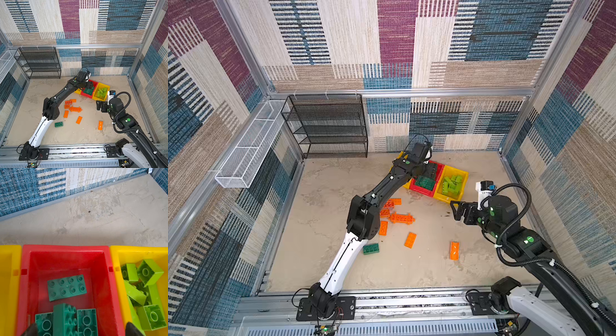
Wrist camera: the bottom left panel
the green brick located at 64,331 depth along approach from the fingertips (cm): 3.6
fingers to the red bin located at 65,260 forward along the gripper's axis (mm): 104
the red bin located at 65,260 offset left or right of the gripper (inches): 0.9 left
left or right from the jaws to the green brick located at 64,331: left
